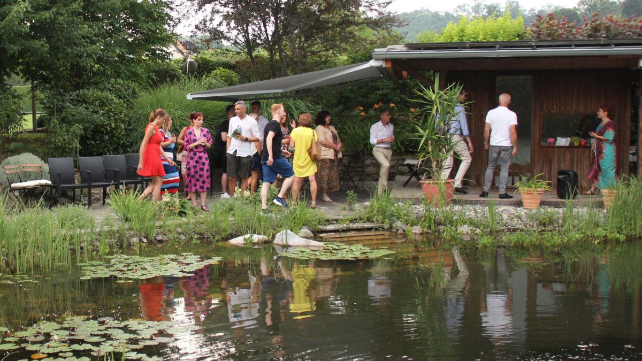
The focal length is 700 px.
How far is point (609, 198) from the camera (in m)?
9.562
